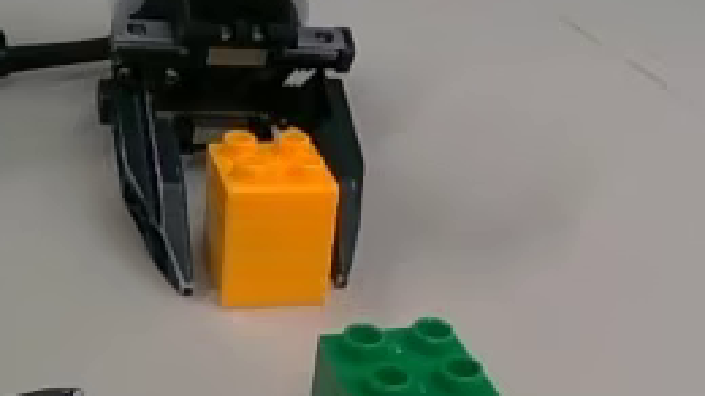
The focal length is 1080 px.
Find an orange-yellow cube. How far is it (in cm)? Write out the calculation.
Position in the image: (272, 188)
Edge pixels: (272, 142), (272, 305)
Size in pixels = 305 - 142 = 163 px
Real size: about 4.5 cm
Depth = focal length * real size / size in pixels = 1080 * 4.5 / 163 = 29.8 cm
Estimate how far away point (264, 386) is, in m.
0.27
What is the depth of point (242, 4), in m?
0.32
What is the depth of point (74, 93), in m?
0.41
